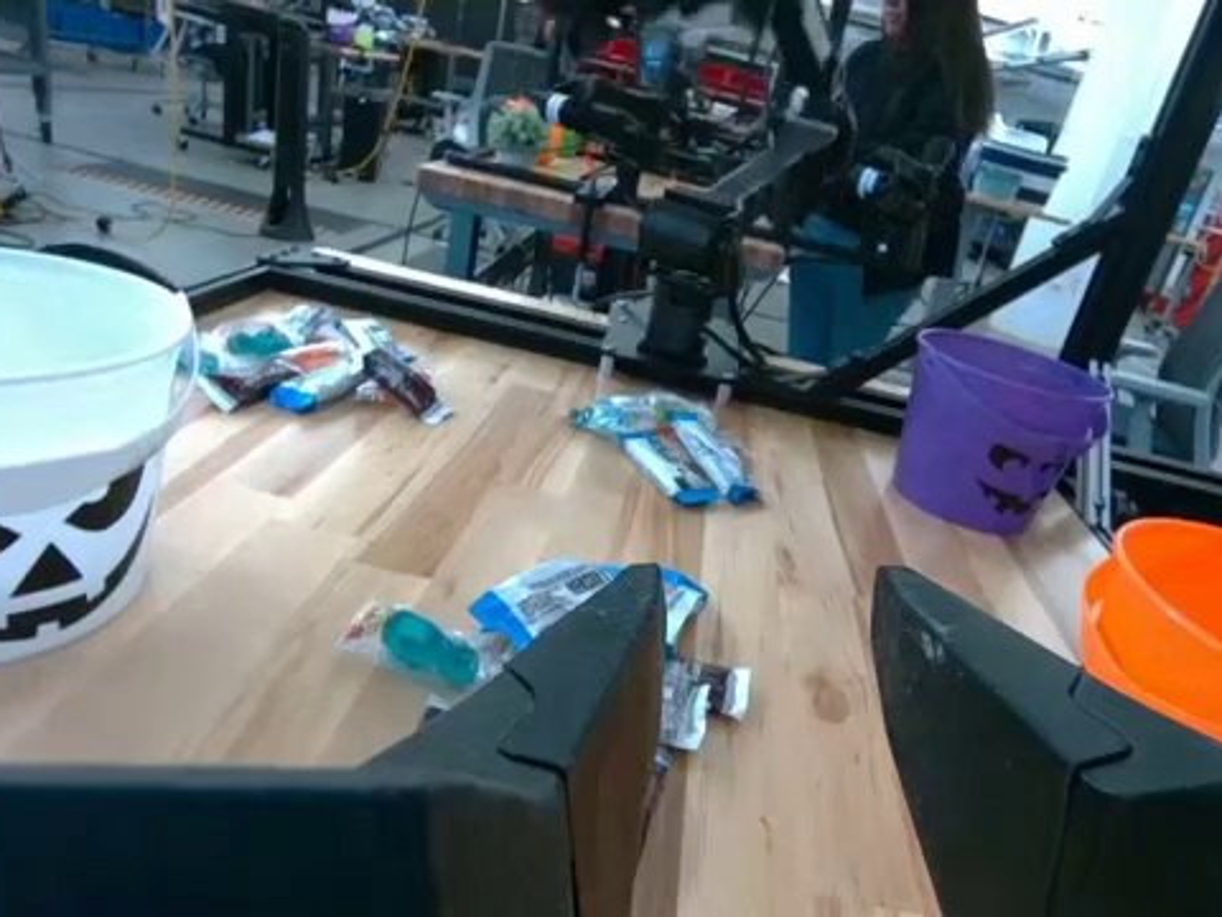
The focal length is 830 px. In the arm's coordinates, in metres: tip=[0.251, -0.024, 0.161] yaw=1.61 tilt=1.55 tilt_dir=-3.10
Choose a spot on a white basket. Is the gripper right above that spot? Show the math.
White basket: at (49, 436)
Where the gripper would land: below the image
Gap right in the image ≈ -0.209 m
Gap up in the image ≈ 0.150 m
Image right, in the arm's axes = (cos(yaw), sin(yaw)) = (cos(1.61), sin(1.61)) = (-0.039, 0.999)
Image up, in the arm's axes = (-sin(yaw), cos(yaw)) = (-0.999, -0.039)
Move = gap right · image right + gap up · image up = -0.209 · (-0.039, 0.999) + 0.150 · (-0.999, -0.039) = (-0.142, -0.215) m
Goal = tip + move = (0.251, -0.024) + (-0.142, -0.215) = (0.109, -0.239) m
Length of the move = √((-0.142)² + (-0.215)²) = 0.258 m
Lined up (within 0.02 m)? 0.258 ≥ 0.02, so no
